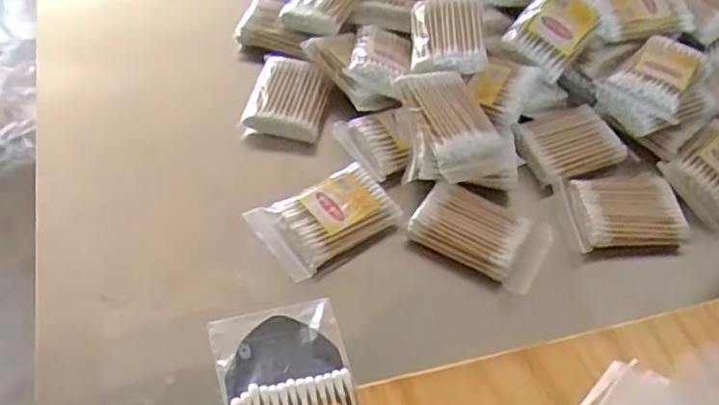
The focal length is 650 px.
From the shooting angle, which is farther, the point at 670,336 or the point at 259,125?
the point at 259,125

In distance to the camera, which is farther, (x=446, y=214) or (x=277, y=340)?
(x=446, y=214)

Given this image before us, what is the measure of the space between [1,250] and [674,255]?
2.882 feet

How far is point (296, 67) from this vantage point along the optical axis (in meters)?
0.542

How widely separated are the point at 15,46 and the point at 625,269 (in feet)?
3.105

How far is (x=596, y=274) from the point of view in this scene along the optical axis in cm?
47.2

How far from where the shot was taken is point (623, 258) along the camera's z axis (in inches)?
18.63

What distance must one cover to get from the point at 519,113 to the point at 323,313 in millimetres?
240

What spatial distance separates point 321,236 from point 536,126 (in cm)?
20.3

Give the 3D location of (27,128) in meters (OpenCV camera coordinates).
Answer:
(-0.505, -0.112, 0.989)

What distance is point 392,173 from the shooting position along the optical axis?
0.493m

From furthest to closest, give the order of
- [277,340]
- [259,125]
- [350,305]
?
[259,125] > [350,305] > [277,340]

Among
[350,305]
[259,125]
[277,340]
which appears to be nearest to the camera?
[277,340]

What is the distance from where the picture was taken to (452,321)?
463 millimetres

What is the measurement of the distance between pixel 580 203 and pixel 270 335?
0.250 metres

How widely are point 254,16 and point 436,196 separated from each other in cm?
24.6

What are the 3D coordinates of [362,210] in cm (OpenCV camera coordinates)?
(0.2, 0.6, 45.2)

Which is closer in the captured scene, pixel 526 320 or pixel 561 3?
pixel 526 320

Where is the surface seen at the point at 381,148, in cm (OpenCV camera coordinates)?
(1.7, -4.1, 49.8)

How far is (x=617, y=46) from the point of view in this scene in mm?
547

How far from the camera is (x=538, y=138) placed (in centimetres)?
50.7

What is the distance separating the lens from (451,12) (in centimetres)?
54.3

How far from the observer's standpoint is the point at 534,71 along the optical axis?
507 millimetres
